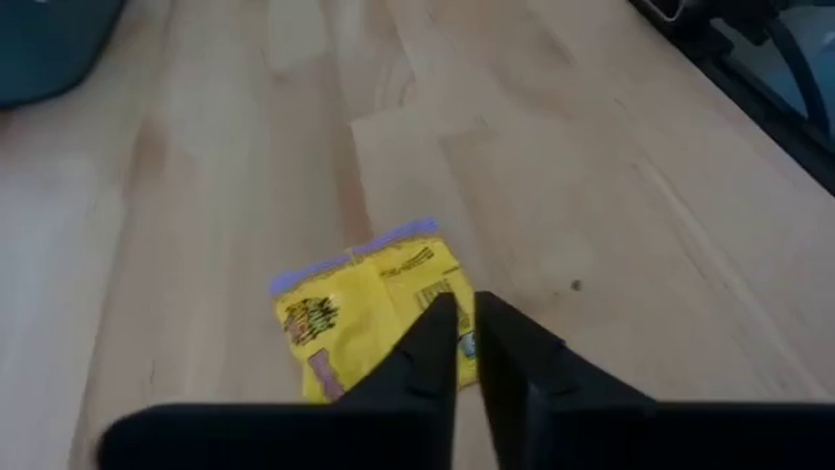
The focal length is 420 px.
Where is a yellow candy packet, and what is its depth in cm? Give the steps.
Position in the image: (352, 300)
Endpoints: (293, 352), (472, 292)
Size in the image = √((472 - 293)² + (352 - 292)²) = 189 px
True size ≈ 7.7 cm
Distance = focal length × true size / size in the image = 420 × 7.7 / 189 = 17.1 cm
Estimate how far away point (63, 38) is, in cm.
30.6
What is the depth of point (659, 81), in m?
0.231
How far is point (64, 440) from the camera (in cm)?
17.4
